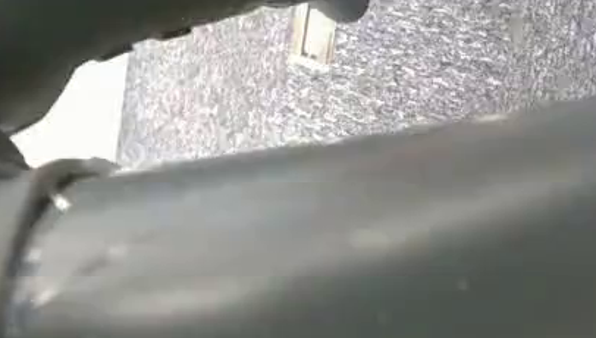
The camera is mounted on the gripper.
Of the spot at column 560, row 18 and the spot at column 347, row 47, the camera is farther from the spot at column 347, row 47.
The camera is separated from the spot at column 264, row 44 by 30.8 inches.
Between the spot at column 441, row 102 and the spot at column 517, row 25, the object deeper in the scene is the spot at column 441, row 102.
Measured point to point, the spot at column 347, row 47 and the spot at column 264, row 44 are 5.9 inches apart.
